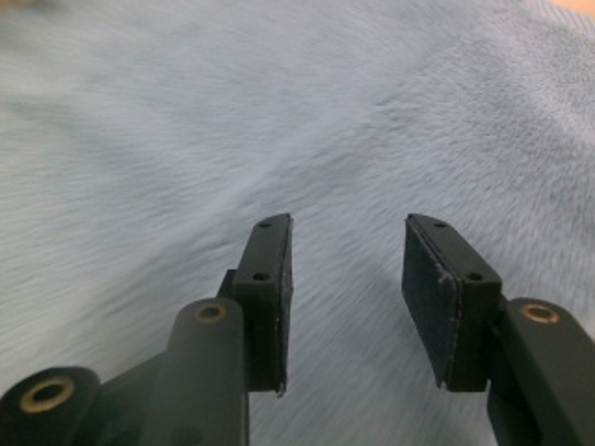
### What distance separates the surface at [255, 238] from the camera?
0.090 m

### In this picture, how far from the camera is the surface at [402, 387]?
0.114 m

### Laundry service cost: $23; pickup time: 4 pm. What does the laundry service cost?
The laundry service costs $23.

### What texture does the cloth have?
The cloth looks soft and fuzzy, with a short pile.

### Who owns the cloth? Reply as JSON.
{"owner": null, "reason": "The photo can't show who owns the cloth."}

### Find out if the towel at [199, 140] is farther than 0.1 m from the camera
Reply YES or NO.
YES

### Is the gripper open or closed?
The gripper is open, with a gap between its two fingers.

